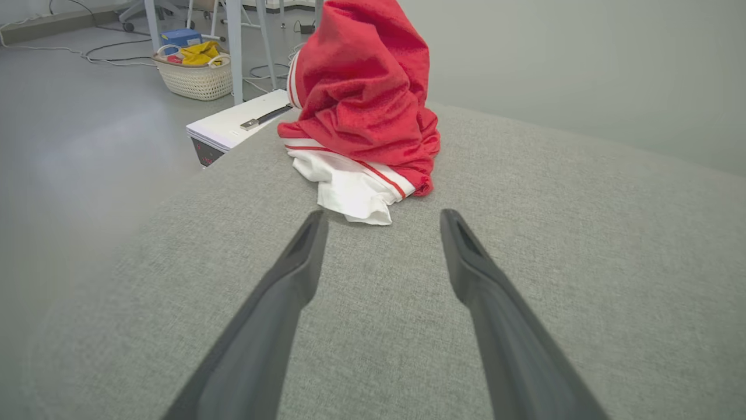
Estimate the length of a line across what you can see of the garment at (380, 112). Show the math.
True size ≈ 13.7 cm
Opposite edges: (299, 112), (433, 112)
Size in the image = 433 − 299 = 134 px
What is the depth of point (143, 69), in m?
1.482
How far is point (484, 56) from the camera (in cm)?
58.8
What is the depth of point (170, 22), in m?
2.002
